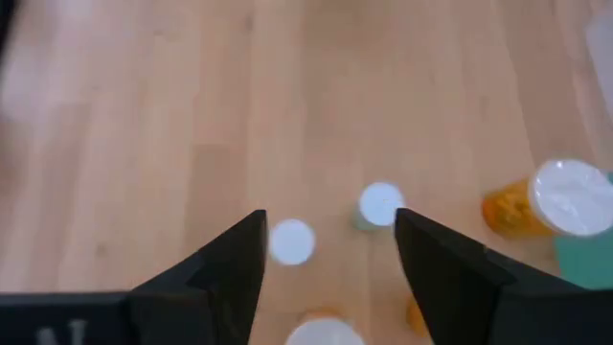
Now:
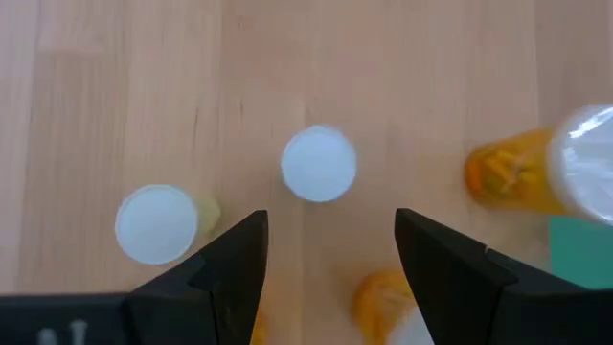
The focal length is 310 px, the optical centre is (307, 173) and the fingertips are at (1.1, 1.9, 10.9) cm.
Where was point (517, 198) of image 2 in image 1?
[520, 225]
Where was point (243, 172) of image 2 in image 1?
[327, 217]
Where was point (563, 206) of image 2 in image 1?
[548, 228]
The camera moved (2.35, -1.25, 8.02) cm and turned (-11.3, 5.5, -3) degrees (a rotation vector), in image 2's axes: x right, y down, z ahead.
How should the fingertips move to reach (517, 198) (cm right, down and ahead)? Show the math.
Same point in image 1: (520, 225)
Lens distortion: small
With the camera's turn undone = (520, 225) rotated by (11.3, -5.5, 3) degrees = (475, 172)
Parallax in x = 475 - 517 = -42 px
Pixels from centre = 475 - 307 = 168 px
Depth = (focal length * move right - pixels from centre * move ahead) / parallax = (310 * 2.35 - 168 * 8.02) / (-42) = (728.5 - 1347.36) / (-42) = -618.86 / (-42) = 14.7 cm
Right of the camera = (x - centre x) * depth / focal length = (517 - 307) * 14.7 / 310 = 10.0 cm
Down from the camera = (y - centre y) * depth / focal length = (198 - 173) * 14.7 / 310 = 1.2 cm
From the fingertips = (right, down, depth) - fingertips = (10.0, 1.2, 14.7) - (1.1, 1.9, 10.9) = (8.9, -0.7, 3.8) cm
Is that point where the fingertips would close? no
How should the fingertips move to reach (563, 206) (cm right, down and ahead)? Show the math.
Same point in image 1: (548, 228)
Lens distortion: small
With the camera's turn undone = (548, 228) rotated by (11.3, -5.5, 3) degrees = (498, 175)
Parallax in x = 498 - 563 = -65 px
Pixels from centre = 498 - 307 = 191 px
Depth = (focal length * move right - pixels from centre * move ahead) / parallax = (310 * 2.35 - 191 * 8.02) / (-65) = (728.5 - 1531.82) / (-65) = -803.32 / (-65) = 12.4 cm
Right of the camera = (x - centre x) * depth / focal length = (563 - 307) * 12.4 / 310 = 10.2 cm
Down from the camera = (y - centre y) * depth / focal length = (206 - 173) * 12.4 / 310 = 1.3 cm
From the fingertips = (right, down, depth) - fingertips = (10.2, 1.3, 12.4) - (1.1, 1.9, 10.9) = (9.1, -0.6, 1.5) cm
Is that point where the fingertips would close? no
